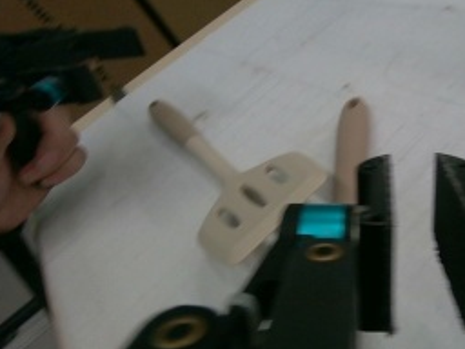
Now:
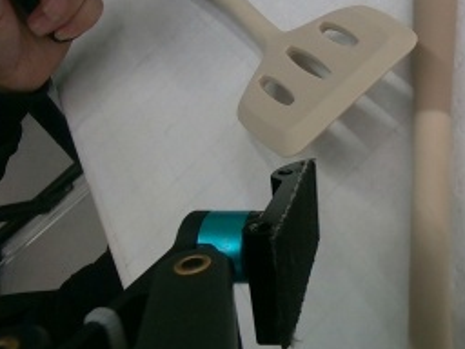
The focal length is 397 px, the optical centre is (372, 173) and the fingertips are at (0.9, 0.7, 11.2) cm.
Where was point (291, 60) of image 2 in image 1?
[242, 194]
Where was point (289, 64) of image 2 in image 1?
[240, 197]
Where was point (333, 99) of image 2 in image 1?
[267, 221]
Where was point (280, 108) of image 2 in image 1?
[229, 231]
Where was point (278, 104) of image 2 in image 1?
[228, 228]
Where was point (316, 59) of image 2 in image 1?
[260, 193]
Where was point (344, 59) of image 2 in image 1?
[278, 192]
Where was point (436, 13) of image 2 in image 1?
[352, 155]
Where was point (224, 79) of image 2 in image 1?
[189, 211]
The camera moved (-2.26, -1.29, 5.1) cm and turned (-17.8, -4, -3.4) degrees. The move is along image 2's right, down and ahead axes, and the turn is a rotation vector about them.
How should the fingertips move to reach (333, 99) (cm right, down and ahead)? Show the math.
Match in image 1: (267, 221)
Lens distortion: small
With the camera's turn undone = (267, 221) rotated by (17.8, 4, 3.4) degrees = (296, 91)
Parallax in x = 296 − 333 = -37 px
Pixels from centre = 296 − 372 = -76 px
Depth = (focal length × move right − pixels from centre × move ahead) / parallax = (397 × (-2.26) − (-76) × 5.1) / (-37) = (-897.22 − (-387.6)) / (-37) = -509.62 / (-37) = 13.8 cm
Right of the camera = (x − centre x) × depth / focal length = (333 − 372) × 13.8 / 397 = -1.4 cm
Down from the camera = (y − centre y) × depth / focal length = (99 − 173) × 13.8 / 397 = -2.6 cm
From the fingertips = (right, down, depth) − fingertips = (-1.4, -2.6, 13.8) − (0.9, 0.7, 11.2) = (-2.3, -3.3, 2.6) cm
Between the fingers? no
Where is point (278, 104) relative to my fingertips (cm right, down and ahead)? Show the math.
Match in image 1: (228, 228)
Lens distortion: small
With the camera's turn undone = (228, 228) rotated by (17.8, 4, 3.4) degrees = (258, 96)
Parallax in x = 258 − 278 = -20 px
Pixels from centre = 258 − 372 = -114 px
Depth = (focal length × move right − pixels from centre × move ahead) / parallax = (397 × (-2.26) − (-114) × 5.1) / (-20) = (-897.22 − (-581.4)) / (-20) = -315.82 / (-20) = 15.8 cm
Right of the camera = (x − centre x) × depth / focal length = (278 − 372) × 15.8 / 397 = -3.7 cm
Down from the camera = (y − centre y) × depth / focal length = (104 − 173) × 15.8 / 397 = -2.7 cm
From the fingertips = (right, down, depth) − fingertips = (-3.7, -2.7, 15.8) − (0.9, 0.7, 11.2) = (-4.6, -3.4, 4.6) cm
Between the fingers? no
